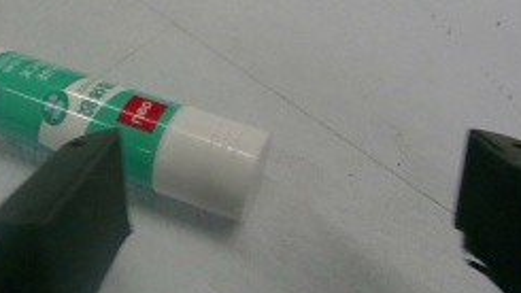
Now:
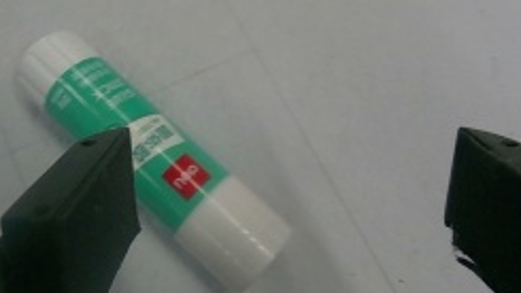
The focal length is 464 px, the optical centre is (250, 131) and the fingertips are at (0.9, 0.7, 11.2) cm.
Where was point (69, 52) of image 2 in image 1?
out of view
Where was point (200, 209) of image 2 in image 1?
[166, 137]
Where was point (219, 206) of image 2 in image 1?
[182, 131]
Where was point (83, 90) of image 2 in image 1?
[8, 76]
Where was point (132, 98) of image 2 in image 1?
[60, 71]
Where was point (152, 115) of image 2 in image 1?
[87, 77]
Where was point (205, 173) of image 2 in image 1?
[159, 104]
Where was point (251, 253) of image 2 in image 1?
[235, 160]
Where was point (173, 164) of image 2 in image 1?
[122, 111]
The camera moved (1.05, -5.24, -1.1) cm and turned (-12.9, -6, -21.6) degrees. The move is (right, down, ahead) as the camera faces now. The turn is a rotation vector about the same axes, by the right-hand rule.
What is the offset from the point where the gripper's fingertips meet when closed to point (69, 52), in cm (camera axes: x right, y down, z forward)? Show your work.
Same point in image 1: out of view, so can't triangulate
Depth by eye ≈ 13.8 cm
Right of the camera = (x − centre x) × depth ÷ focal length = (69 − 250) × 13.8 ÷ 464 = -5.4 cm
Down from the camera = (y − centre y) × depth ÷ focal length = (52 − 131) × 13.8 ÷ 464 = -2.3 cm
From the fingertips = (right, down, depth) − fingertips = (-5.4, -2.3, 13.8) − (0.9, 0.7, 11.2) = (-6.3, -3.0, 2.6) cm
If I closed now, would that point be between the fingertips? no
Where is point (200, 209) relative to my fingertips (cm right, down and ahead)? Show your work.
Same point in image 1: (166, 137)
Lens distortion: small
Corrected for the turn = (166, 137) rotated by (12.9, 6, 21.6) degrees = (236, 11)
Shift in y = 11 − 209 = -198 px
Pixels from centre = 11 − 131 = -120 px
Depth = (focal length × move down − pixels from centre × move ahead) ÷ shift = (464 × (-5.24) − (-120) × (-1.1)) ÷ (-198) = (-2431.36 − 132) ÷ (-198) = -2563.36 ÷ (-198) = 12.9 cm
Right of the camera = (x − centre x) × depth ÷ focal length = (200 − 250) × 12.9 ÷ 464 = -1.4 cm
Down from the camera = (y − centre y) × depth ÷ focal length = (209 − 131) × 12.9 ÷ 464 = 2.2 cm
From the fingertips = (right, down, depth) − fingertips = (-1.4, 2.2, 12.9) − (0.9, 0.7, 11.2) = (-2.3, 1.5, 1.7) cm
If I closed now, would that point be between the fingertips? no
